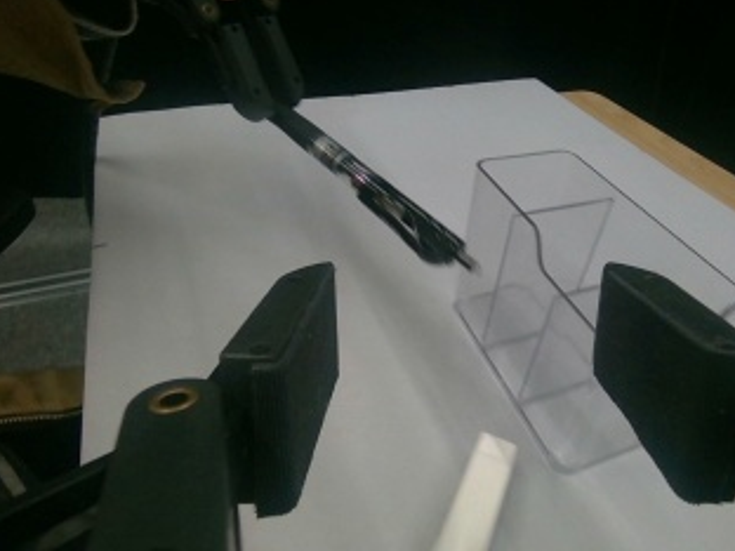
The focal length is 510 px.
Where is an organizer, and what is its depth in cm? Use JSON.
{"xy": [557, 224], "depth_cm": 25.5}
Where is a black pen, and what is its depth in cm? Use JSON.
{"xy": [406, 217], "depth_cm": 19.2}
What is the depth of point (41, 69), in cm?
29.2
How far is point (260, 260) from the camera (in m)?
0.346
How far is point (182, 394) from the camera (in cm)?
6.5
